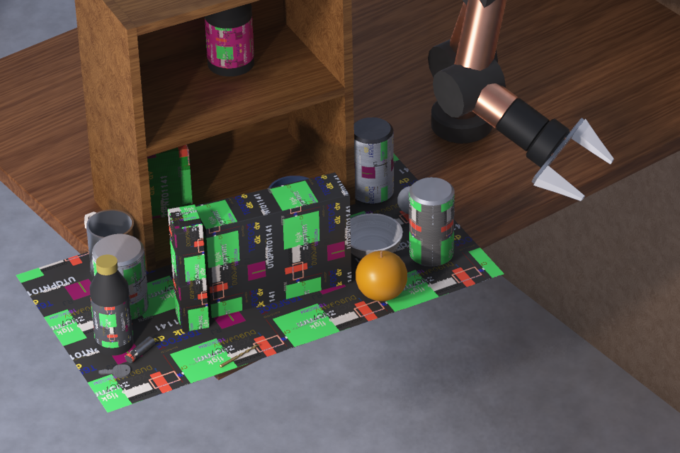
distance camera the bowl at (374,234)
Answer:
377 cm
distance camera the battery at (139,350)
Answer:
356 cm
distance camera point (258,276)
Answer:
362 cm
distance camera the can at (431,221)
Answer:
366 cm
distance camera the box at (276,243)
Answer:
359 cm
